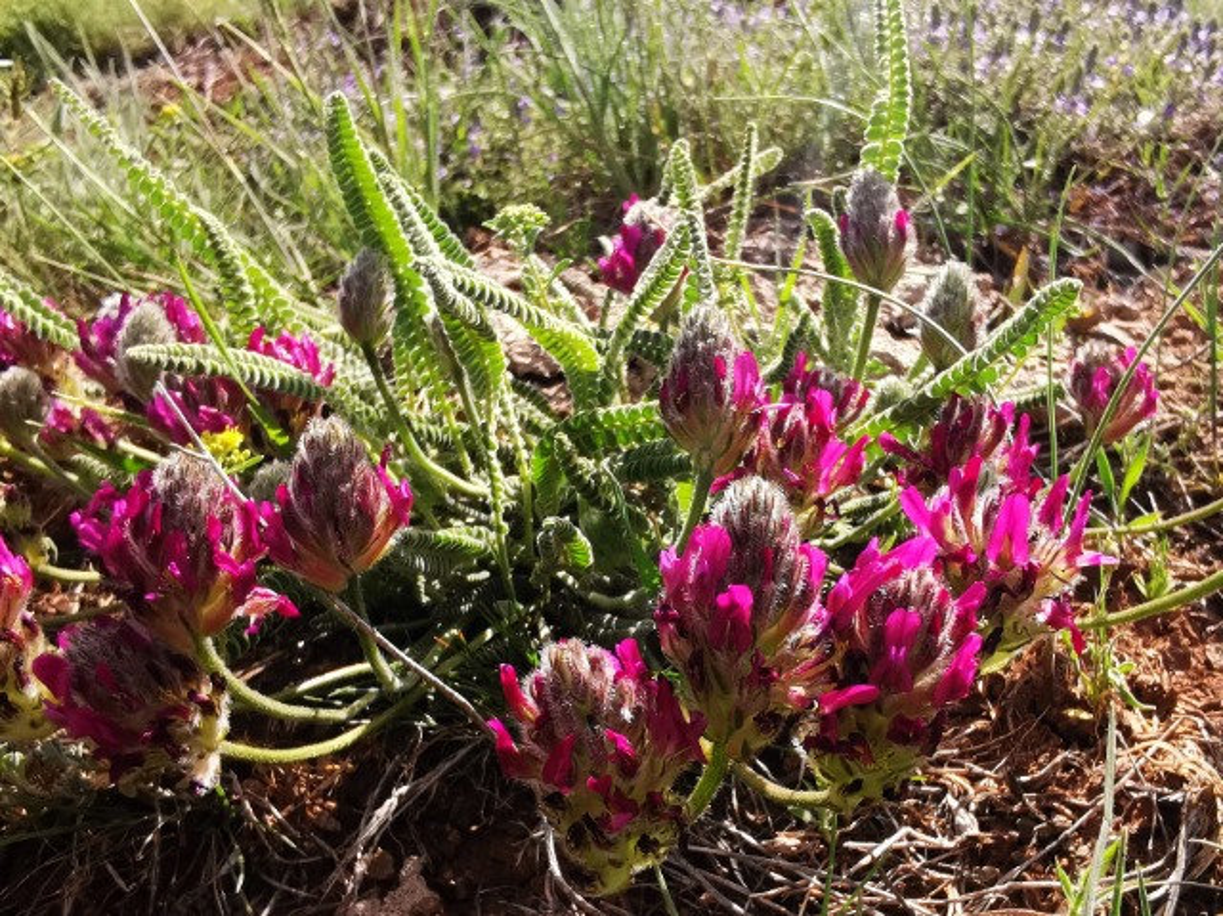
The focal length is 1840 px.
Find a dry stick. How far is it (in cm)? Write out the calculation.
Pixel: (409, 662)
Edge pixels: (327, 595), (492, 729)
Apparent size = √((492 - 327)² + (729 - 595)²) = 213 px
Real size ≈ 3.6 cm
Distance = focal length · real size / apparent size = 1840 · 3.6 / 213 = 31.1 cm
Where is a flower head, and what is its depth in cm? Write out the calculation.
Pixel: (746, 618)
Edge pixels: (744, 479), (748, 754)
Apparent size = √((748 - 744)² + (754 - 479)²) = 275 px
Real size ≈ 4.4 cm
Distance = focal length · real size / apparent size = 1840 · 4.4 / 275 = 29.4 cm
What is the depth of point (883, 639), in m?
0.298
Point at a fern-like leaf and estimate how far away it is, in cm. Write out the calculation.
Pixel: (985, 356)
Edge pixels: (872, 433), (1080, 285)
Apparent size = √((1080 - 872)² + (433 - 285)²) = 255 px
Real size ≈ 4.9 cm
Distance = focal length · real size / apparent size = 1840 · 4.9 / 255 = 35.4 cm
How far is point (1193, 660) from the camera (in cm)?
41.2
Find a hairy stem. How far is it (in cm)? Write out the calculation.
Pixel: (320, 746)
Edge pixels: (224, 756), (419, 697)
Apparent size = √((419 - 224)² + (756 - 697)²) = 204 px
Real size ≈ 3.7 cm
Distance = focal length · real size / apparent size = 1840 · 3.7 / 204 = 33.4 cm
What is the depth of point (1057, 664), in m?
0.392
